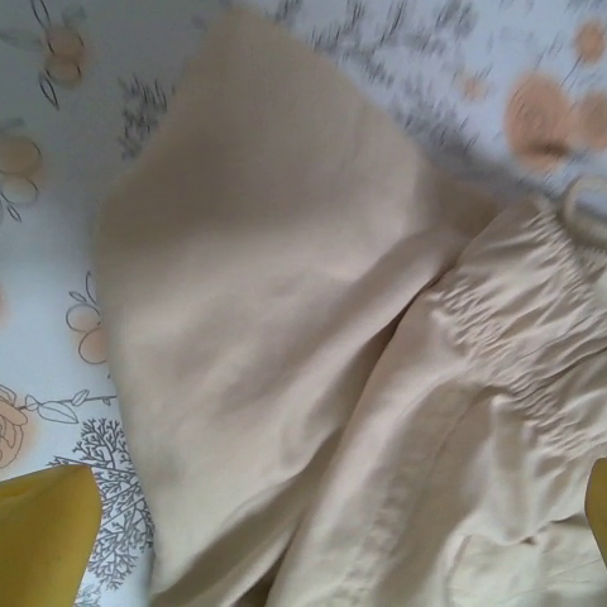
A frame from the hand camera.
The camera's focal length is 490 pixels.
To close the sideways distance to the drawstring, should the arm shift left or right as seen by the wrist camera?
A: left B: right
B
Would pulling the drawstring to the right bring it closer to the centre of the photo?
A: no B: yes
A
